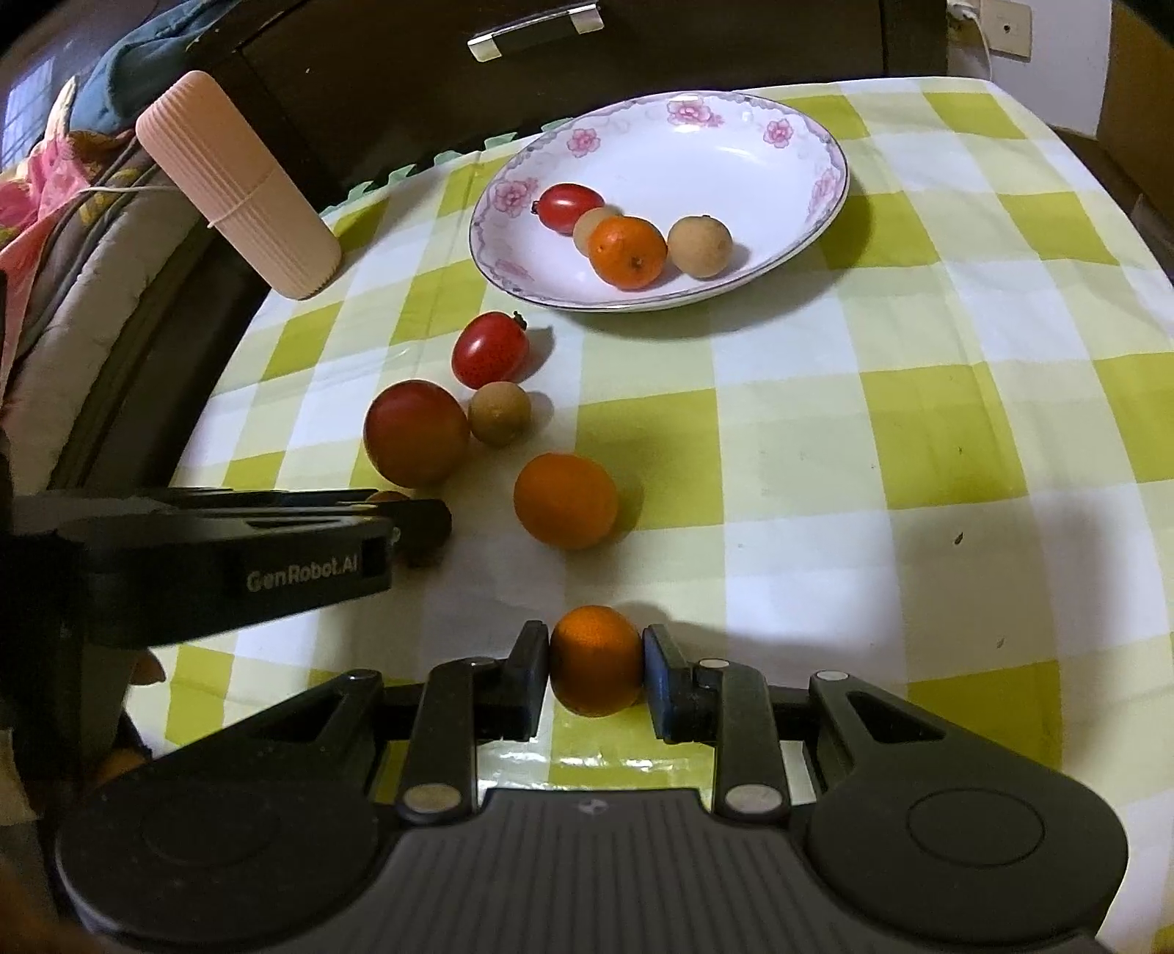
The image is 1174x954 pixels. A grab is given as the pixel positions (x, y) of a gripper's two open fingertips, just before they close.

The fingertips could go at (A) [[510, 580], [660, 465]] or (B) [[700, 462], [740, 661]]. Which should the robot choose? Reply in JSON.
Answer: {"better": "A", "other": "misses"}

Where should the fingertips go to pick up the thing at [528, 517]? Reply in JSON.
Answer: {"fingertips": [[524, 567], [634, 461]]}

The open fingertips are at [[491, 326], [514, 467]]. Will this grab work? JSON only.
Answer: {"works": false, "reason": "blocked"}

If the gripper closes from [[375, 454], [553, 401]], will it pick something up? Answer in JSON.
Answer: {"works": true}

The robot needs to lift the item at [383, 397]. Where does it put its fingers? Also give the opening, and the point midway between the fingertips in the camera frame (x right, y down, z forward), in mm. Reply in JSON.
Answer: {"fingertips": [[456, 503], [460, 390]], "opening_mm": 55, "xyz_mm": [-54, -27, 216]}

